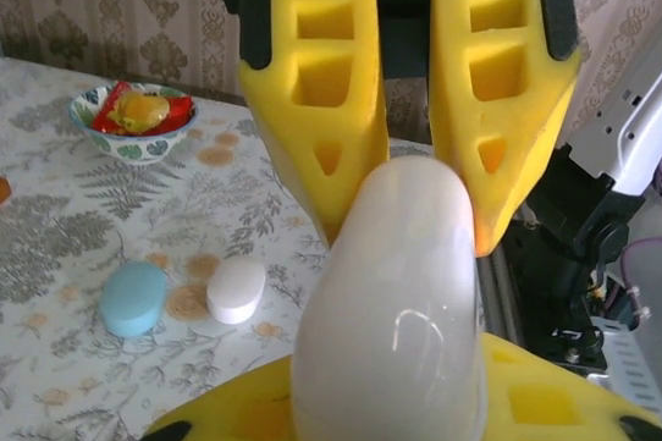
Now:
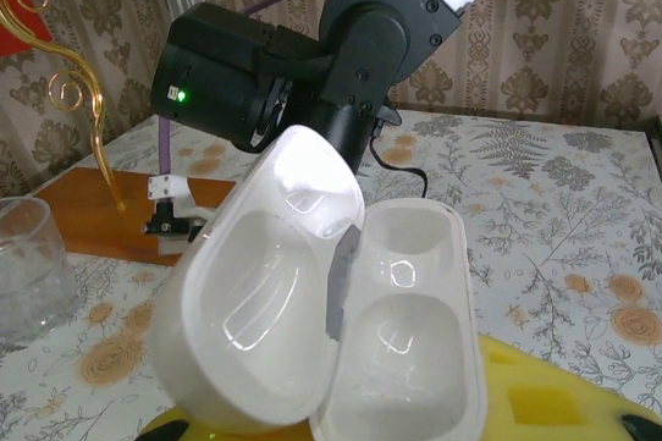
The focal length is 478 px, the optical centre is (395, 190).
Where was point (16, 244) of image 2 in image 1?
out of view
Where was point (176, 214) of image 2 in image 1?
out of view
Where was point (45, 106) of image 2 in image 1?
out of view
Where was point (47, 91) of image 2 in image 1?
out of view
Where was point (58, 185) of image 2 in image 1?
out of view
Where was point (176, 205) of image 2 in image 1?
out of view
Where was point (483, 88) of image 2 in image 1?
hidden
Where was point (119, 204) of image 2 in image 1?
out of view
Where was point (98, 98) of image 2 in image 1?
out of view
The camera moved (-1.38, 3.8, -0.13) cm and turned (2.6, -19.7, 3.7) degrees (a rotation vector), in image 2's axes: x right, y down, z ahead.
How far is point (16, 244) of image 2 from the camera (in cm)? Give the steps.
Same point in image 1: out of view, so can't triangulate
Estimated depth ≈ 33.2 cm
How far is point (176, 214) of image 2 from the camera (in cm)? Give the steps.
Same point in image 1: out of view, so can't triangulate
Estimated depth ≈ 31.1 cm
